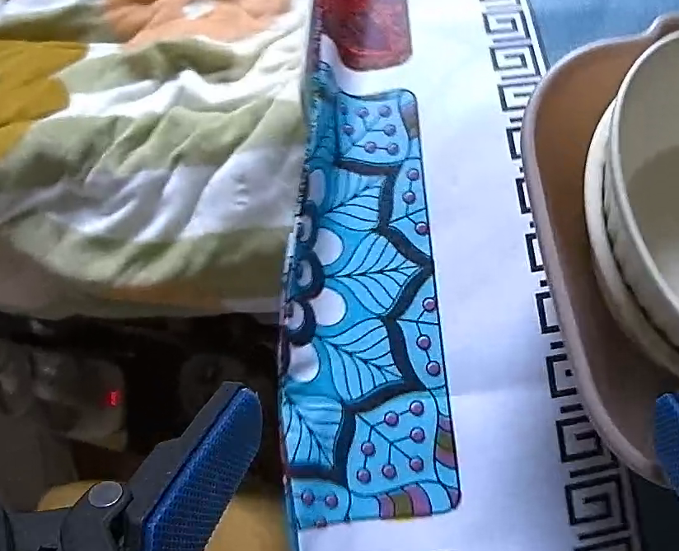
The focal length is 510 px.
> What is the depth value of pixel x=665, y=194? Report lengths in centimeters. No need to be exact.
14 centimeters
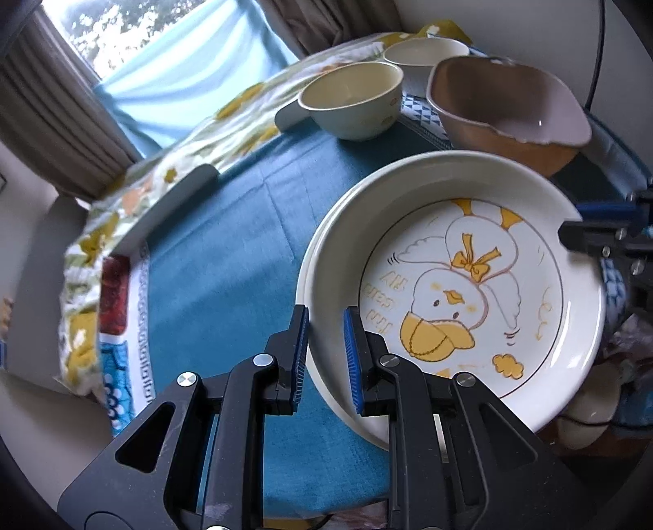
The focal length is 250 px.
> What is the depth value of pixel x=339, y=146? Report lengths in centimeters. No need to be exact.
28 centimeters
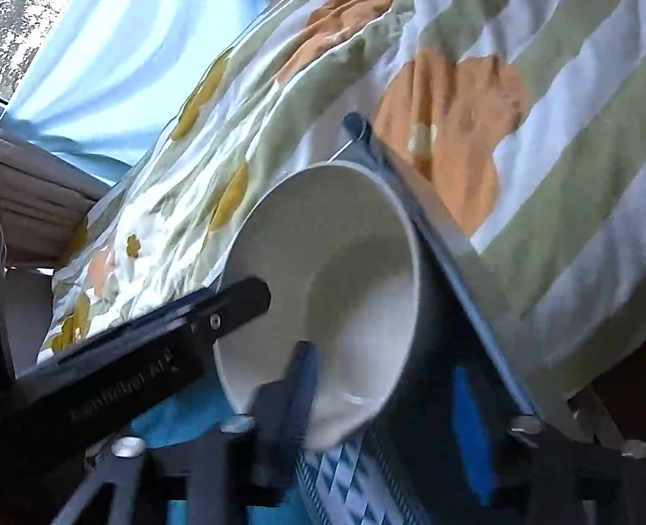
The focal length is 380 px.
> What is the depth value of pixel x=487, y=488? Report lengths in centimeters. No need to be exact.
6 centimeters
